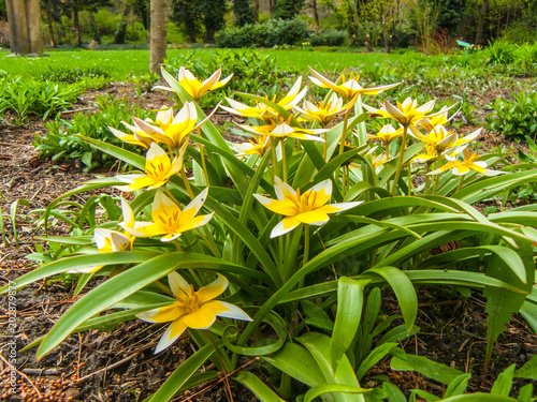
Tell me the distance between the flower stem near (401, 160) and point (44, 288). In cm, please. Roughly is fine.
Approx. 33 cm

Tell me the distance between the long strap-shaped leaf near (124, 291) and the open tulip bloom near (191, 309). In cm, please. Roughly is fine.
Approx. 4 cm

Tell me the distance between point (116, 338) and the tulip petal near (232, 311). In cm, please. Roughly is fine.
Approx. 15 cm

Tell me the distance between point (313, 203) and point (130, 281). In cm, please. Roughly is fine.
Approx. 11 cm

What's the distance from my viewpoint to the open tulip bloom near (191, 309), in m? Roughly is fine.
Approx. 0.27 m

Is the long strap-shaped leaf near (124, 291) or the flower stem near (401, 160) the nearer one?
The long strap-shaped leaf

